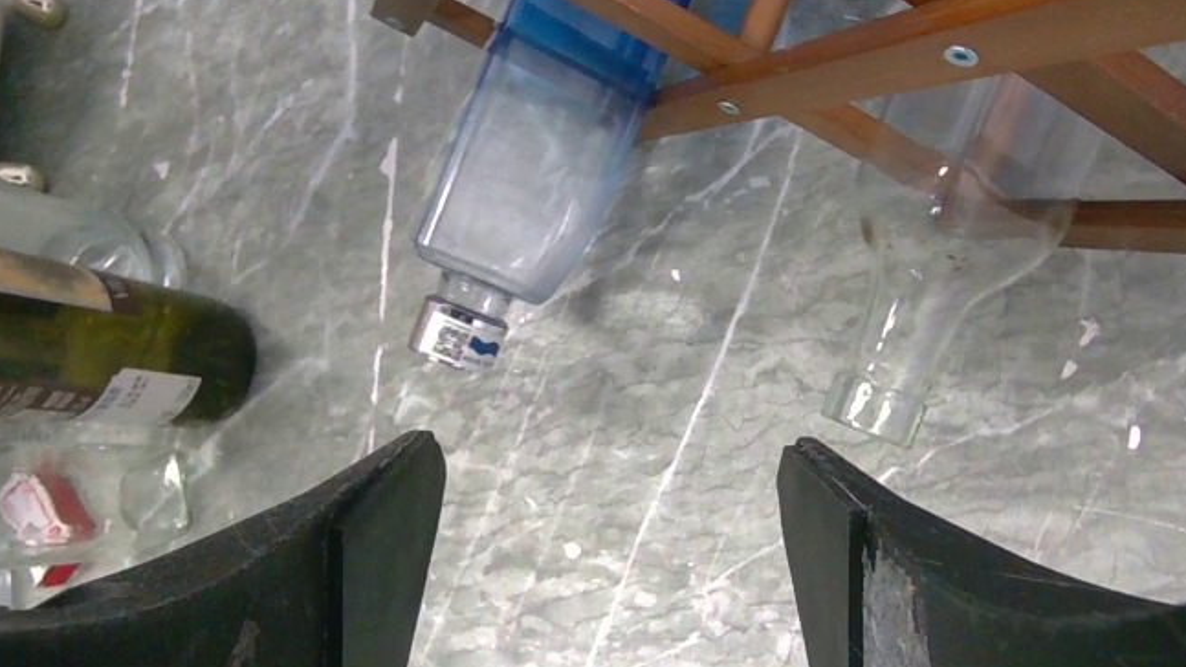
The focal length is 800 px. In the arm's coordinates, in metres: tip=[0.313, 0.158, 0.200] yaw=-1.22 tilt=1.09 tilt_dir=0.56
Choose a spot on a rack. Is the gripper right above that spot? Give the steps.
Rack: pixel (708, 46)
Spot straight below the gripper: (803, 476)
Error right in the image: about -0.005 m
Error up in the image: about 0.131 m
Image right, in the arm's axes = (cos(yaw), sin(yaw)) = (cos(-1.22), sin(-1.22)) = (0.344, -0.939)
Image up, in the arm's axes = (-sin(yaw), cos(yaw)) = (0.939, 0.344)
Move = error right * image right + error up * image up = -0.005 * (0.344, -0.939) + 0.131 * (0.939, 0.344) = (0.121, 0.050) m
Target = tip + move = (0.313, 0.158) + (0.121, 0.050) = (0.434, 0.208) m
Distance to move = sqrt(0.121^2 + 0.050^2) = 0.131 m
Lined up (within 0.02 m)? 0.131 >= 0.02, so no
